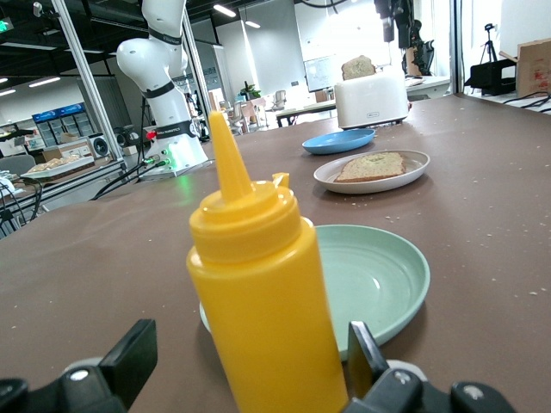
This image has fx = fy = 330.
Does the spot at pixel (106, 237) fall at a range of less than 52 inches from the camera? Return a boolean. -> true
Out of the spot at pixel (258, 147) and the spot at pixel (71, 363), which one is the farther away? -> the spot at pixel (258, 147)
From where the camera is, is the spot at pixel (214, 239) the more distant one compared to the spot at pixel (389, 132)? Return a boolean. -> false
